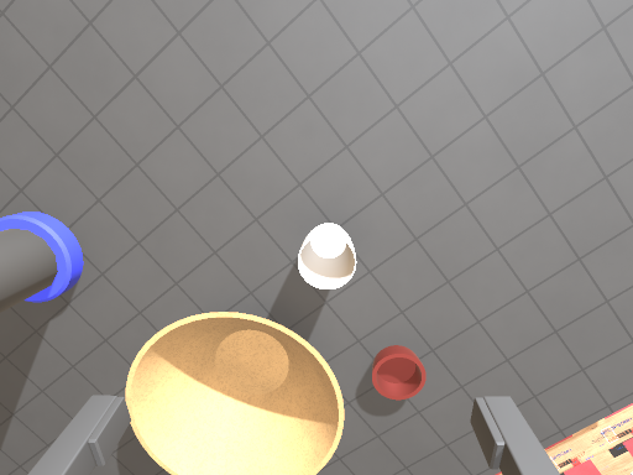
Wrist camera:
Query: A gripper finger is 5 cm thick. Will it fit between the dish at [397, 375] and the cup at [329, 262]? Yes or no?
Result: Yes
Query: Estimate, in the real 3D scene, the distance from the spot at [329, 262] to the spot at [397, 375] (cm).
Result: 15 cm
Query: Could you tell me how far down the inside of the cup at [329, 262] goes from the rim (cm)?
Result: 6 cm
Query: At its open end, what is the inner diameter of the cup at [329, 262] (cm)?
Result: 4 cm
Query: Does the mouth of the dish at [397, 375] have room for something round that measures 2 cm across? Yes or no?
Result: Yes
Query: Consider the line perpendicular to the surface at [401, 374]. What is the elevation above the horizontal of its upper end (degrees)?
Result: 89 degrees
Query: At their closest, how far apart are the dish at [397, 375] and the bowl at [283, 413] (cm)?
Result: 5 cm
